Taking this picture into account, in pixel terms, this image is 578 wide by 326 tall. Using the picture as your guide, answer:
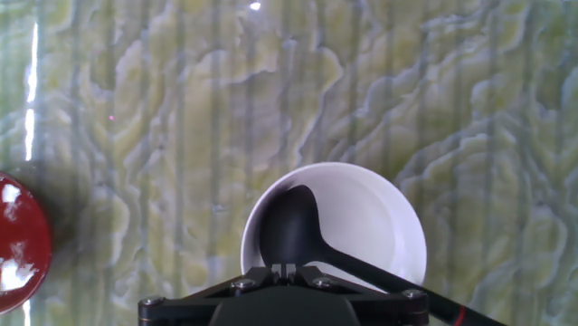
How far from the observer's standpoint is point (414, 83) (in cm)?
46.9

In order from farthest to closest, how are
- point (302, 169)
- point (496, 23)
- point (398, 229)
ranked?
point (496, 23), point (398, 229), point (302, 169)

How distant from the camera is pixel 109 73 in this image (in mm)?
468

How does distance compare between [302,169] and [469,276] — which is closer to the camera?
[302,169]

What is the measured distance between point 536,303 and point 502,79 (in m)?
0.267

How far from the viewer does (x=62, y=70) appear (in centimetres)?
46.8

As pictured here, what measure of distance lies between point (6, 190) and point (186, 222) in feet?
0.645

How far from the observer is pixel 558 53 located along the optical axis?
46.7cm

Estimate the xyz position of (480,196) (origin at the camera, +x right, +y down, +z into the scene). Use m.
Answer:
(0.223, 0.039, 0.476)

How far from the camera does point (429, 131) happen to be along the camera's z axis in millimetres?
472

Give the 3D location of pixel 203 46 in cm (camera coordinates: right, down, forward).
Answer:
(-9.8, -13.2, 46.7)

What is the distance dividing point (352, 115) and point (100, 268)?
0.343 m

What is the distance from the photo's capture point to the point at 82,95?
1.542ft

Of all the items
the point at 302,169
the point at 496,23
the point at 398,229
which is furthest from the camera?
the point at 496,23

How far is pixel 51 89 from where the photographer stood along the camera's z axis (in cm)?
46.9

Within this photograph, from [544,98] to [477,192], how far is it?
0.435ft

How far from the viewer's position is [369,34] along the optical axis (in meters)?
0.466

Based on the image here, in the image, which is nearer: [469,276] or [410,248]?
[410,248]

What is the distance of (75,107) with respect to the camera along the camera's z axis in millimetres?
471

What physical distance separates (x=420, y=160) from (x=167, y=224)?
0.303 meters

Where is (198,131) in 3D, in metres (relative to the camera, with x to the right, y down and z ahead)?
(-0.104, -0.036, 0.473)

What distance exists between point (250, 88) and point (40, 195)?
272 mm
